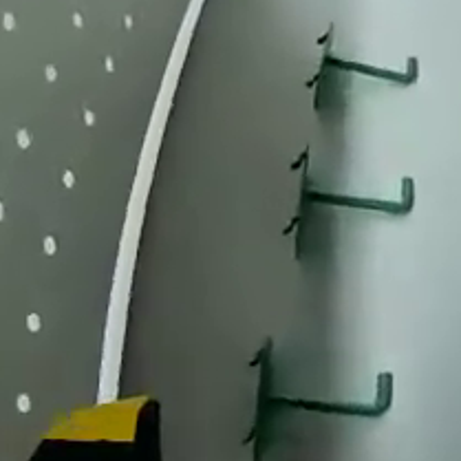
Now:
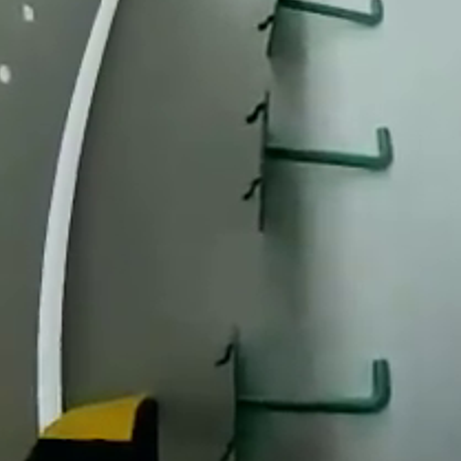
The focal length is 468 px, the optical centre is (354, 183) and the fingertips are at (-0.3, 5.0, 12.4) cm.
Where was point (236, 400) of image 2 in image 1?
[261, 396]
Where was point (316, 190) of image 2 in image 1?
[346, 229]
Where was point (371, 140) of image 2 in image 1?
[396, 187]
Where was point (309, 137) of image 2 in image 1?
[343, 184]
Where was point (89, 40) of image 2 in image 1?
[159, 90]
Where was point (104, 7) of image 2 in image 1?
[173, 62]
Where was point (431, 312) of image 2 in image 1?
[437, 335]
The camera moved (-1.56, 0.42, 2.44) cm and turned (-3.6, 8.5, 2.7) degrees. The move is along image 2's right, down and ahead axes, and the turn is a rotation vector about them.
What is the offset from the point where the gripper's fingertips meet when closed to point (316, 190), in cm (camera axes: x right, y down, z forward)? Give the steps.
In image 1: (346, 229)
Lens distortion: small
Without the rotation = (346, 229) rotated by (3.6, -8.5, -2.7) degrees = (278, 202)
Shift in x = 278 − 316 = -38 px
Pixels from centre = 278 − 354 = -76 px
Depth = (focal length × move right − pixels from centre × move ahead) ÷ shift = (468 × (-1.56) − (-76) × 2.44) ÷ (-38) = (-730.08 − (-185.44)) ÷ (-38) = -544.64 ÷ (-38) = 14.3 cm
Right of the camera = (x − centre x) × depth ÷ focal length = (316 − 354) × 14.3 ÷ 468 = -1.2 cm
Down from the camera = (y − centre y) × depth ÷ focal length = (190 − 183) × 14.3 ÷ 468 = 0.2 cm
Offset = (right, down, depth) − fingertips = (-1.2, 0.2, 14.3) − (-0.3, 5.0, 12.4) = (-0.9, -4.8, 1.9) cm
Is that point where the fingertips would close? no
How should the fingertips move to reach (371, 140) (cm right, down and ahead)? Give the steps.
In image 1: (396, 187)
Lens distortion: small
Without the rotation = (396, 187) rotated by (3.6, -8.5, -2.7) degrees = (326, 157)
Shift in x = 326 − 371 = -45 px
Pixels from centre = 326 − 354 = -28 px
Depth = (focal length × move right − pixels from centre × move ahead) ÷ shift = (468 × (-1.56) − (-28) × 2.44) ÷ (-45) = (-730.08 − (-68.32)) ÷ (-45) = -661.76 ÷ (-45) = 14.7 cm
Right of the camera = (x − centre x) × depth ÷ focal length = (371 − 354) × 14.7 ÷ 468 = 0.5 cm
Down from the camera = (y − centre y) × depth ÷ focal length = (140 − 183) × 14.7 ÷ 468 = -1.4 cm
Offset = (right, down, depth) − fingertips = (0.5, -1.4, 14.7) − (-0.3, 5.0, 12.4) = (0.8, -6.4, 2.3) cm
Is that point where the fingertips would close? no
